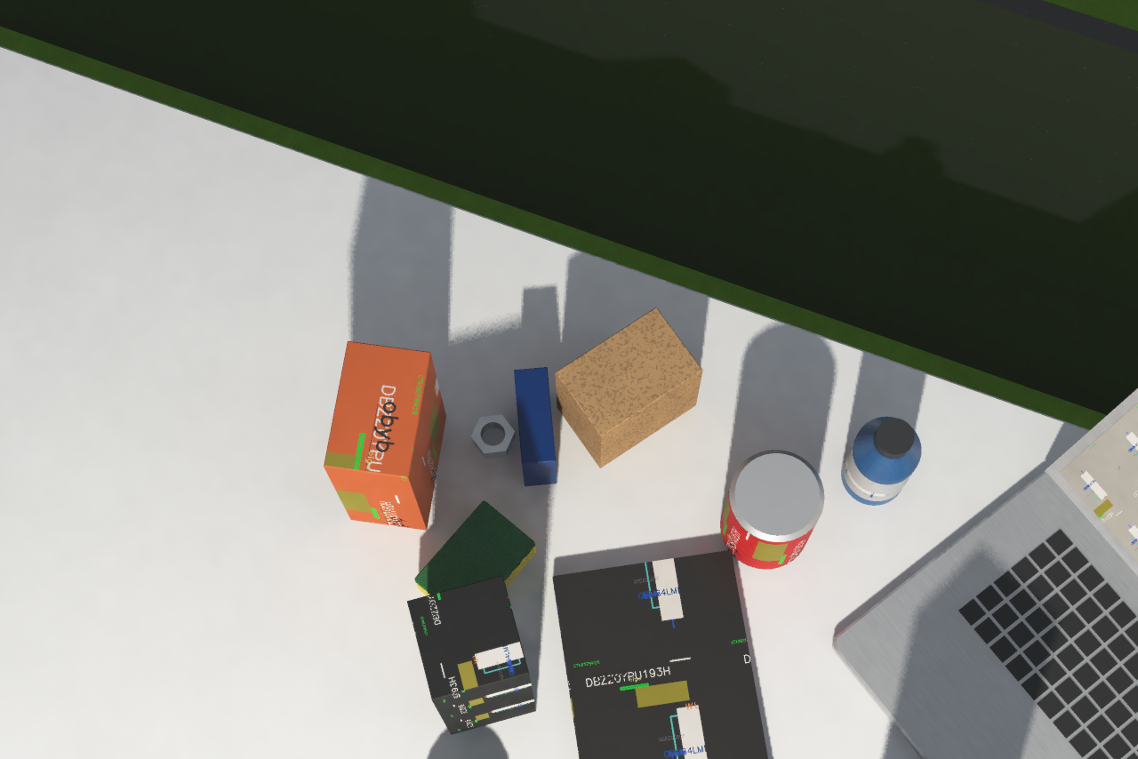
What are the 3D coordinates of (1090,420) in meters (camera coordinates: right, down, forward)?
(0.644, 0.051, 2.284)

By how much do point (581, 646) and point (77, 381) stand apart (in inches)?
19.22

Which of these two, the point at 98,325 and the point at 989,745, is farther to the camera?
the point at 98,325

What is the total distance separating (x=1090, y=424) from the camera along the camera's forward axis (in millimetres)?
2283

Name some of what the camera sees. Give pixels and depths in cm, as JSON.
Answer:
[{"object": "nut", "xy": [491, 424], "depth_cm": 155.7}]

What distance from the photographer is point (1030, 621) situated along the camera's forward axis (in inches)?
59.08

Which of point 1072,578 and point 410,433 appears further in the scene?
point 1072,578

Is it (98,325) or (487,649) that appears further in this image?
(98,325)

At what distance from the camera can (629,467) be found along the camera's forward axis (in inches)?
61.27

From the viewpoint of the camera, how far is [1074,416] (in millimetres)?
2286

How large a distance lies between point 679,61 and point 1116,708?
0.762 metres

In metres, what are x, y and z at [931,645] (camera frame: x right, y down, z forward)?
(0.293, 0.215, 1.496)

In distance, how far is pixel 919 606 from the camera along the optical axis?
1506 millimetres

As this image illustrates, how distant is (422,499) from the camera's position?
4.867 ft

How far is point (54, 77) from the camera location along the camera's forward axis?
65.80 inches

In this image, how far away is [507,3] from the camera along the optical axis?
186.9 cm

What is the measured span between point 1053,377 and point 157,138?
1139 mm

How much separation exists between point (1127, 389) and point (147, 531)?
120.8cm
